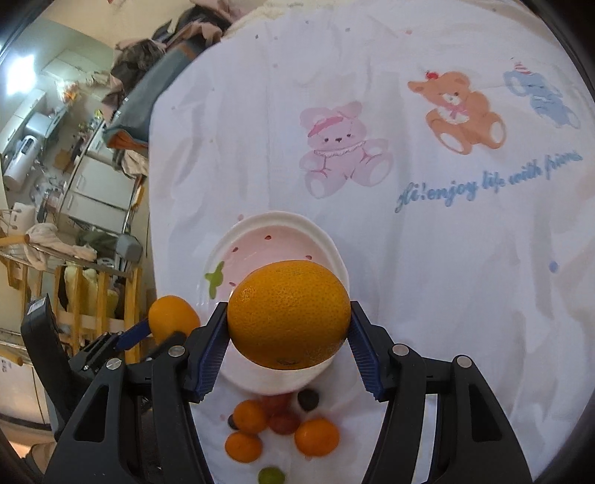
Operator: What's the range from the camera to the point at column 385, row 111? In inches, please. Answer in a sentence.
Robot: The z-distance from the camera to the point at column 385, row 111 is 8.7 inches.
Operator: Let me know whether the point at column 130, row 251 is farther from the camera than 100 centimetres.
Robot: yes
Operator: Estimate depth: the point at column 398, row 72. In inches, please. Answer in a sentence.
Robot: Measured from the camera, the point at column 398, row 72 is 8.5 inches away.
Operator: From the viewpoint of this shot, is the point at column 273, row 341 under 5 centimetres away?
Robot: no
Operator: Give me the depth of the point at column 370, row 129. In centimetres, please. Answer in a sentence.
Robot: From where the picture was taken, the point at column 370, row 129 is about 23.2 centimetres away.
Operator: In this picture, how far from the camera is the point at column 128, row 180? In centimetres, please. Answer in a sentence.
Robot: The distance from the camera to the point at column 128, row 180 is 204.1 centimetres.
